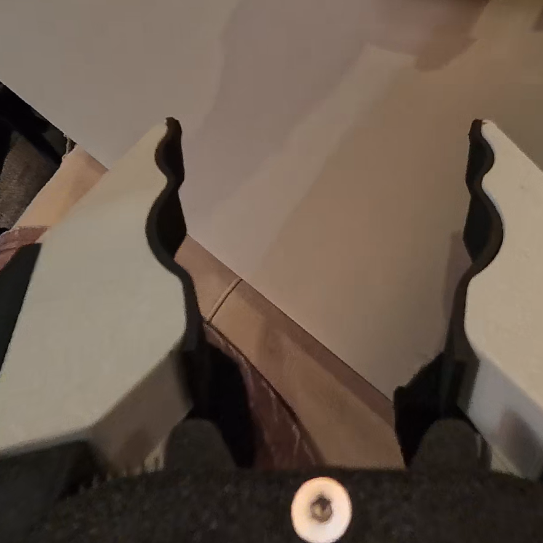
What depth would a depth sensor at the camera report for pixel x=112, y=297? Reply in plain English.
8.4 centimetres, roughly.
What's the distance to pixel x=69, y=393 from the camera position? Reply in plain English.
7.3 centimetres from the camera.
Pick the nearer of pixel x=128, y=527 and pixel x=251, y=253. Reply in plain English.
pixel x=128, y=527
